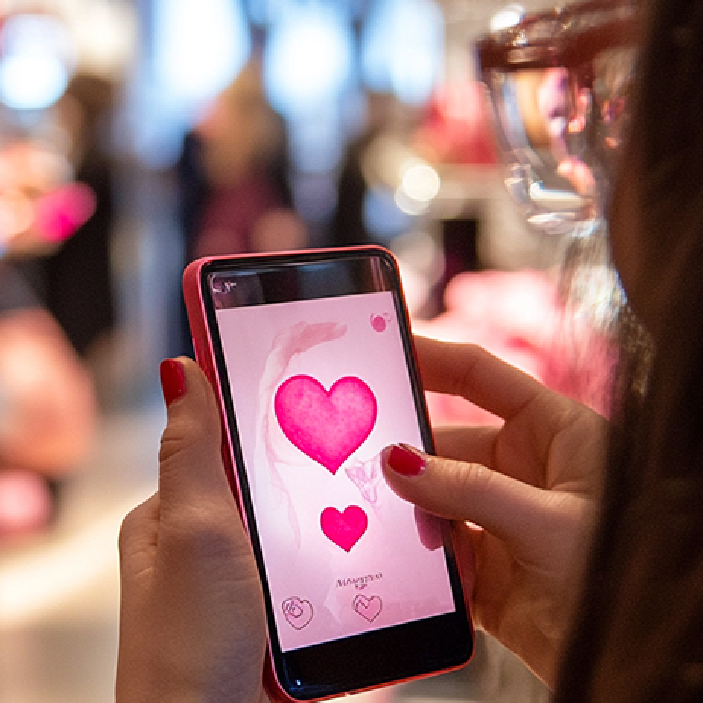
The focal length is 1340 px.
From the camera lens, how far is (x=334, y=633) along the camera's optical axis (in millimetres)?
722

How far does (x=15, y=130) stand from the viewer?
380 centimetres

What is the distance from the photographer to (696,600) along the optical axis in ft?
1.31

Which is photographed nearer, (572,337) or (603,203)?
(603,203)

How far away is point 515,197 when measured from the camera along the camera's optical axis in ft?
2.68

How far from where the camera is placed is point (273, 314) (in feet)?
2.50

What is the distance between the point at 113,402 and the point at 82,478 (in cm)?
136

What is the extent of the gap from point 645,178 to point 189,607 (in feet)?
1.03

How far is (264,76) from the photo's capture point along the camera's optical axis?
6624mm

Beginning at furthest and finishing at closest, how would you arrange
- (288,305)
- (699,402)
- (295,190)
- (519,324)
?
(295,190) → (519,324) → (288,305) → (699,402)

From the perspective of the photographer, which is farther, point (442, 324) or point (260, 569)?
point (442, 324)

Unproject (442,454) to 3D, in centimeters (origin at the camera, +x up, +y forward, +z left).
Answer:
(-7, 86, -6)

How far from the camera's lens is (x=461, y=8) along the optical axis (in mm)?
2392

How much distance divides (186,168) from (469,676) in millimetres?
4305

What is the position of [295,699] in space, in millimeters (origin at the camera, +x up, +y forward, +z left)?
(-178, 678, 29)

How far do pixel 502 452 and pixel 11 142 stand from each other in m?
2.84

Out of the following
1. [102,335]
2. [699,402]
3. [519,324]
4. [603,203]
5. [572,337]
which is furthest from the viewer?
[102,335]

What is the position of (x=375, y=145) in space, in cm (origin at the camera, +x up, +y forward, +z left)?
(74, 491, -8)

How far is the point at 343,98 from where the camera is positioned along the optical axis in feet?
31.2

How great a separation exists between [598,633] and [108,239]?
5.00 metres

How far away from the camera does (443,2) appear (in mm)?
2347

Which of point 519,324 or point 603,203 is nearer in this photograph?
point 603,203

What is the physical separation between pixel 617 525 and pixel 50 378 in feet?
7.10
